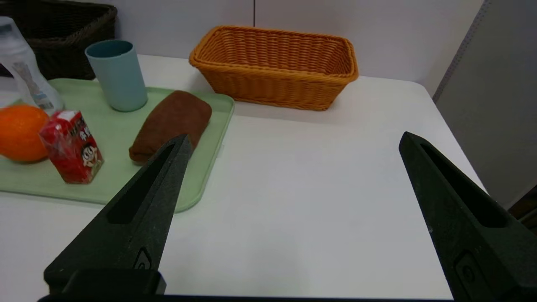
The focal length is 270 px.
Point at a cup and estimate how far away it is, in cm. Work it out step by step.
Position in the image: (123, 86)
Endpoints: (100, 83), (139, 65)
Span in the image = √((139 − 100)² + (83 − 65)²) = 43 px
Physical span ≈ 6.6 cm
Depth = focal length × physical span / span in the image = 270 × 6.6 / 43 = 41.4 cm
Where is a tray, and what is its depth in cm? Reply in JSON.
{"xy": [28, 178], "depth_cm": 36.4}
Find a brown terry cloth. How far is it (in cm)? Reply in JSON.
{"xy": [179, 116], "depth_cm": 39.4}
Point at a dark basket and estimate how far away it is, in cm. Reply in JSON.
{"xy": [62, 25], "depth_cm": 61.0}
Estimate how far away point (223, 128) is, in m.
0.462
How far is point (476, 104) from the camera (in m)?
0.707
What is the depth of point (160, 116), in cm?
38.0
